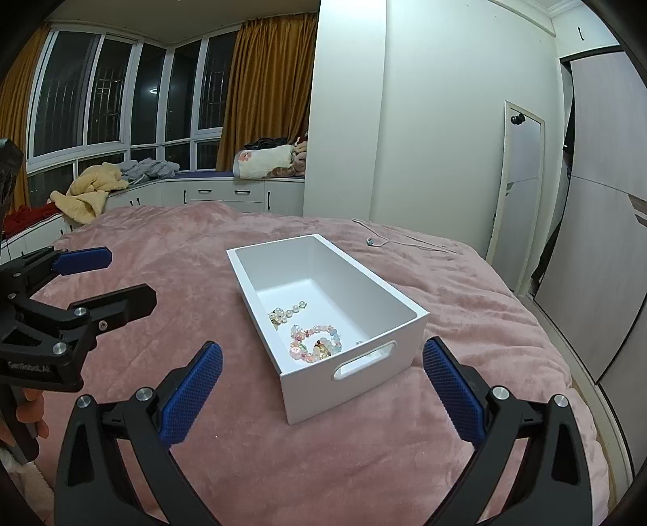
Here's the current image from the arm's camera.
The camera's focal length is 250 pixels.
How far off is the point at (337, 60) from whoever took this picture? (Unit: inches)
39 inches
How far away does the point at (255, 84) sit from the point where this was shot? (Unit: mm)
1759 millimeters
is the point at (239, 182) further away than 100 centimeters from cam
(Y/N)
Y
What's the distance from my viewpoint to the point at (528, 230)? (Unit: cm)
126 centimeters
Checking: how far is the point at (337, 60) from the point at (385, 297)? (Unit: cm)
135 centimeters
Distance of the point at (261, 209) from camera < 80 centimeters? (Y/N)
N
